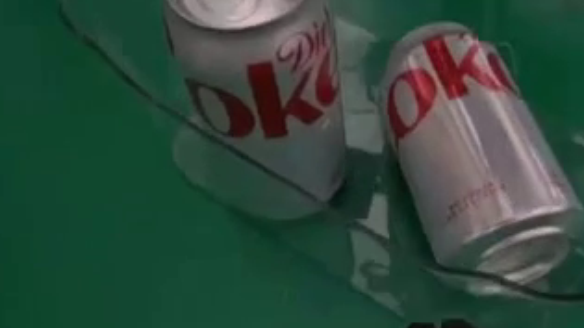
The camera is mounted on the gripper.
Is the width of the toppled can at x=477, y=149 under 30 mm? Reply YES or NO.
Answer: NO.
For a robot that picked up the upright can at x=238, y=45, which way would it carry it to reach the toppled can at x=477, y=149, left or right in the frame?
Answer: Right.
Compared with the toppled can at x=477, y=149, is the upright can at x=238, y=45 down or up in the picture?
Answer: Up.
